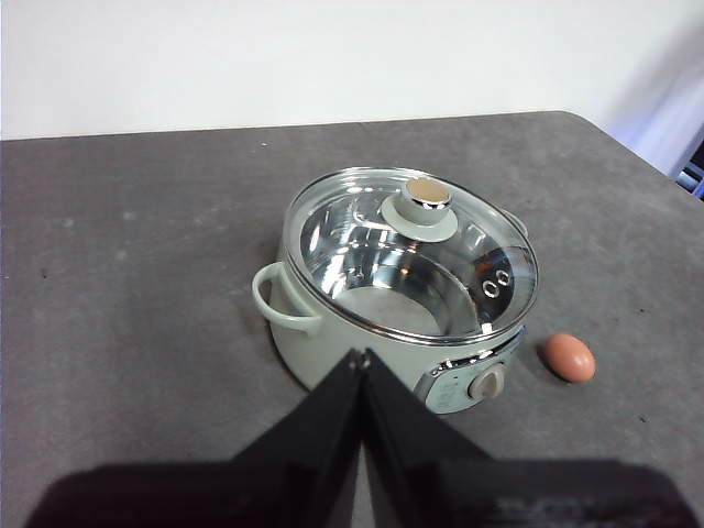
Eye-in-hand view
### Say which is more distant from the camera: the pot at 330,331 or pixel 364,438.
the pot at 330,331

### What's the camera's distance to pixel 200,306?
53.4 centimetres

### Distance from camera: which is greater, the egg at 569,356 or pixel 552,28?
pixel 552,28

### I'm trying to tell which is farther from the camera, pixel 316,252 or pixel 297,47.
pixel 297,47

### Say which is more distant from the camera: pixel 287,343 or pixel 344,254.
pixel 344,254

